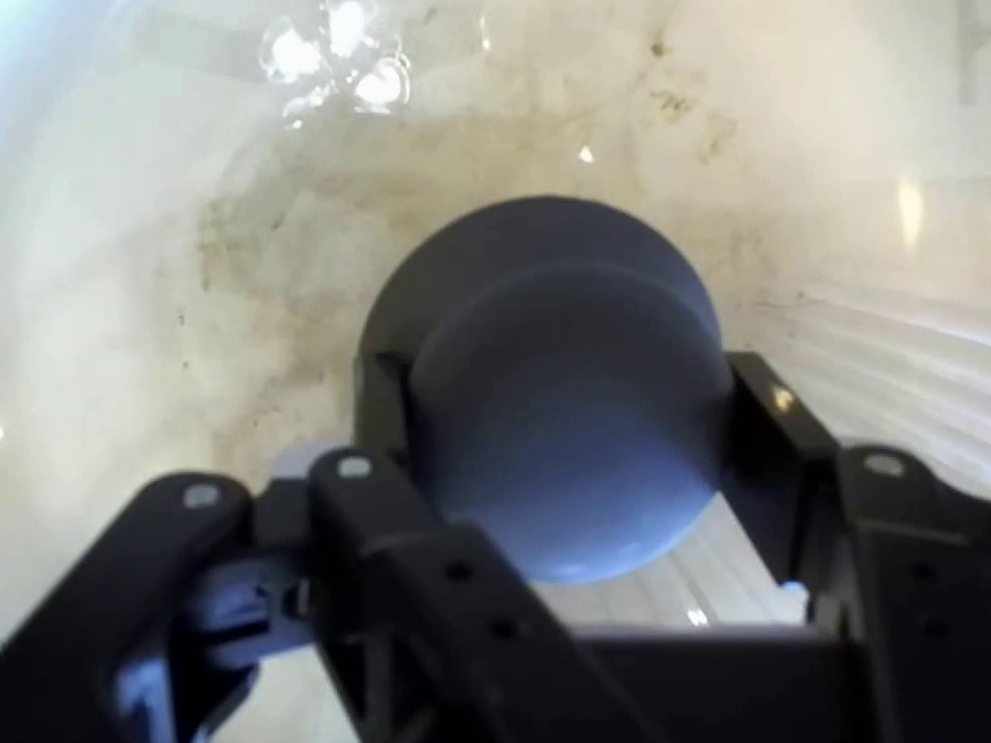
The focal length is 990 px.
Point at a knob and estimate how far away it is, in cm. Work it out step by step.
Location: (566, 309)
Edges: (408, 257), (708, 502)
Apparent size = sqrt((708 - 408)**2 + (502 - 257)**2) = 387 px
Physical size ~ 6.5 cm
Distance = focal length * physical size / apparent size = 990 * 6.5 / 387 = 16.6 cm
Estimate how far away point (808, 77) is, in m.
0.231
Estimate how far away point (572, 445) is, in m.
0.154
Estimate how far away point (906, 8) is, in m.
0.218
